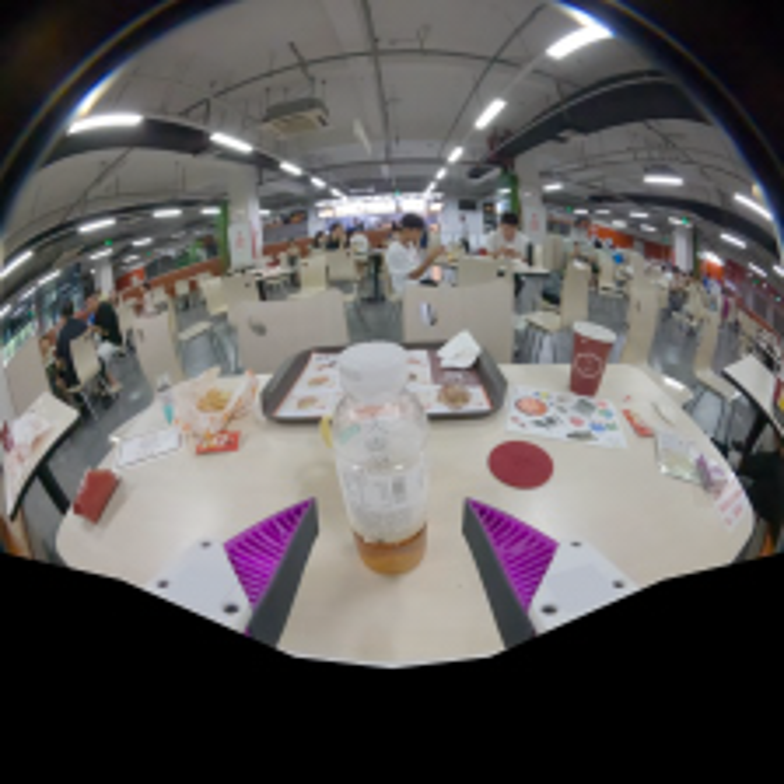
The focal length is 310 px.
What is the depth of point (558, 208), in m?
5.802
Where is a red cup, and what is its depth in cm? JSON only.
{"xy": [593, 344], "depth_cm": 44.2}
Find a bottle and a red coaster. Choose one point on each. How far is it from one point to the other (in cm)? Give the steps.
Bottle: at (379, 428), depth: about 17.1 cm
Red coaster: at (519, 463), depth: about 36.4 cm
Difference in the image plane: about 18.6 cm
Depth difference = 36.4 - 17.1 = 19.3 cm
Distance = sqrt(difference in the image plane^2 + depth difference^2) = sqrt(18.6^2 + 19.3^2) = 26.8 cm
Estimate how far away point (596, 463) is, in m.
0.342
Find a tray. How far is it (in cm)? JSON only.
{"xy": [491, 376], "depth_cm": 52.5}
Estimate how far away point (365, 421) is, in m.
0.171
